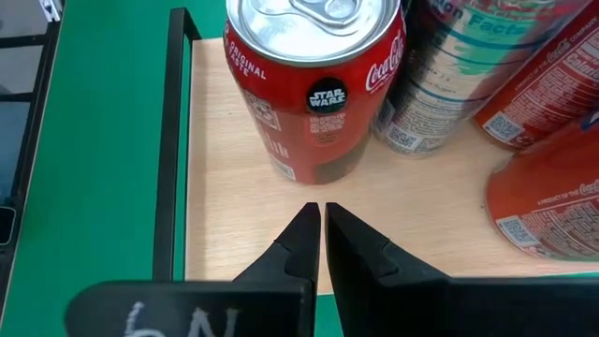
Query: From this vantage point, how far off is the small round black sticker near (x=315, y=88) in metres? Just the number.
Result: 0.094
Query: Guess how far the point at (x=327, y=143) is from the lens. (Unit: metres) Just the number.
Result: 0.127
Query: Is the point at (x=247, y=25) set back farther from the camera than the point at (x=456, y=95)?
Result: no
